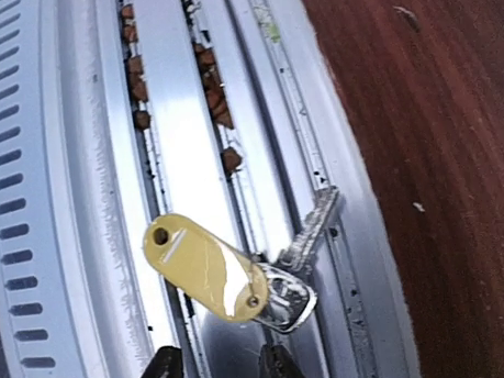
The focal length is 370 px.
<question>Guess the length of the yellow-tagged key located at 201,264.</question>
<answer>Somewhere around 0.048 metres.</answer>
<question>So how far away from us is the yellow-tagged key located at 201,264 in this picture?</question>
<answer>I'd say 0.121 metres.</answer>
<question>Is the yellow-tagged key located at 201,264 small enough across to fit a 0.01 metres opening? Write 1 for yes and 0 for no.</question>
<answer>0</answer>
